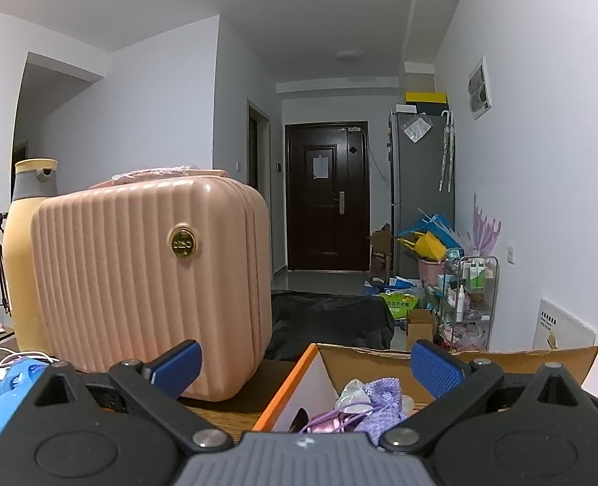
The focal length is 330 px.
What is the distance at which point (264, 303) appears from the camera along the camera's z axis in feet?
1.255

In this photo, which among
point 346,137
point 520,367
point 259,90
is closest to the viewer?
point 520,367

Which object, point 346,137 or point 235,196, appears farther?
point 346,137

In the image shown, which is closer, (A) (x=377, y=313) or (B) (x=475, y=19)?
(A) (x=377, y=313)

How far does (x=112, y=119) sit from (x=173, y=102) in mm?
732

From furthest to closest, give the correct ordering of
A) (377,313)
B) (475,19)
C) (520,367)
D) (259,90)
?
1. (259,90)
2. (475,19)
3. (377,313)
4. (520,367)

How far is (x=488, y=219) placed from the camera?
71.74 inches

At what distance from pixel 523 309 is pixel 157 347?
1.584m

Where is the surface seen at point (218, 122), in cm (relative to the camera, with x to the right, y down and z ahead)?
(-68.2, -102.4, 259.2)

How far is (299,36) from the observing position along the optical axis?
115.95 inches

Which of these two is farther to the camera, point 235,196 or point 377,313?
point 377,313

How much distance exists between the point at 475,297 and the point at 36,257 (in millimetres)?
1981

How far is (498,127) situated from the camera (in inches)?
61.42

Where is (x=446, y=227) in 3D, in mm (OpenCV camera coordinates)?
(1135, -133, 2358)

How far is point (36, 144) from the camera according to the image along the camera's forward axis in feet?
9.577

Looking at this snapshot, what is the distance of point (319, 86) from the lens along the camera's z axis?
4165 mm

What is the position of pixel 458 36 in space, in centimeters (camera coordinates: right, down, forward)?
(124.0, -166.5, 200.7)

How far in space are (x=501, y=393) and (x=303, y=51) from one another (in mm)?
3921

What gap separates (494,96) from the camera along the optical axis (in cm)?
155.0

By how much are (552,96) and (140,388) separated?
59.12 inches

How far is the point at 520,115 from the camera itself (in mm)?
1259

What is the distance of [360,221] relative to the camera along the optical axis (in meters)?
4.556
